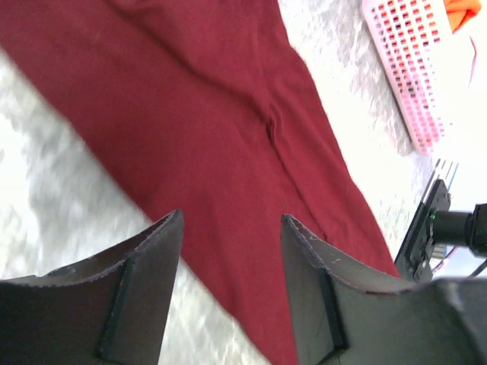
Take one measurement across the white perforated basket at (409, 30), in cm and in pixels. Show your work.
Real size ~ 13.3 cm
Opposite edges: (389, 80), (472, 48)
Size in pixels = sqrt((472 - 389)**2 + (80 - 48)**2) = 89 px
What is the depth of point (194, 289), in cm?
25.7
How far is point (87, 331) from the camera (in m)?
0.061
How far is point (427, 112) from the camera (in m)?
0.444
